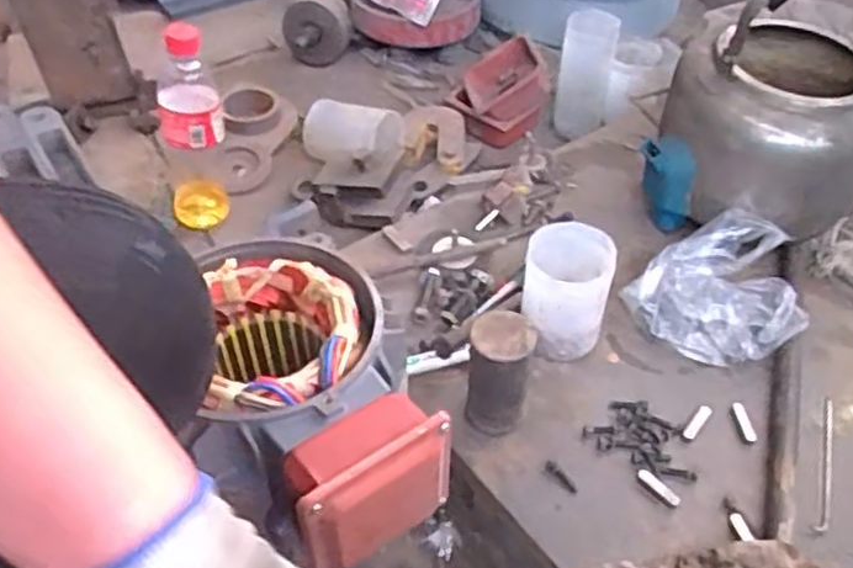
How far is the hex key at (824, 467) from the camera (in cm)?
69.0
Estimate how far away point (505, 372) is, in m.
0.636
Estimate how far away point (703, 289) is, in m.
0.715
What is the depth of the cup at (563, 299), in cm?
73.0
